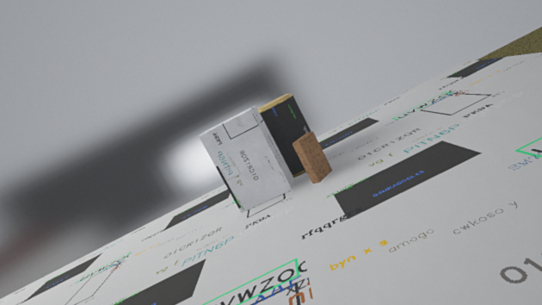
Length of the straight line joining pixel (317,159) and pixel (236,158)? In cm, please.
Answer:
roughly 11 cm
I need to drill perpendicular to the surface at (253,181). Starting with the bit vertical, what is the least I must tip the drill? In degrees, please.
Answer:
roughly 90 deg
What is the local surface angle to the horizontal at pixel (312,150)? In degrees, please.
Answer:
roughly 90 deg
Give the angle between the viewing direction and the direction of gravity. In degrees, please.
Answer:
roughly 80 deg
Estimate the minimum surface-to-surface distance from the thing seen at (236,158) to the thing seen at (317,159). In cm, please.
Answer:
roughly 3 cm
